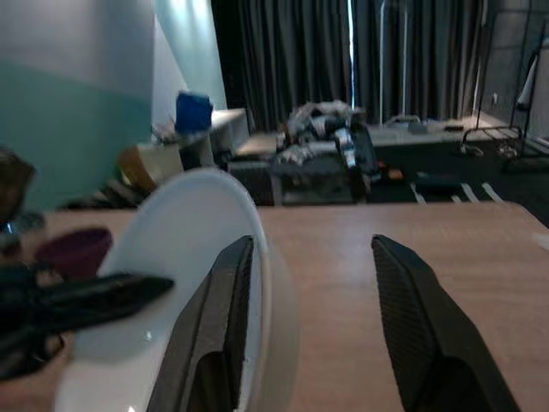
Along the camera's viewing axis, the bowl at column 171, row 258 is 22.2 cm out.
The direct distance between the bowl at column 171, row 258 and the spot at column 132, row 315 works out to 4.2 cm.
distance from the spot at column 492, row 369 to the spot at column 514, row 320 is roughly 32.0 cm
From where the picture was taken, the spot at column 492, row 369 is about 6.3 cm away.
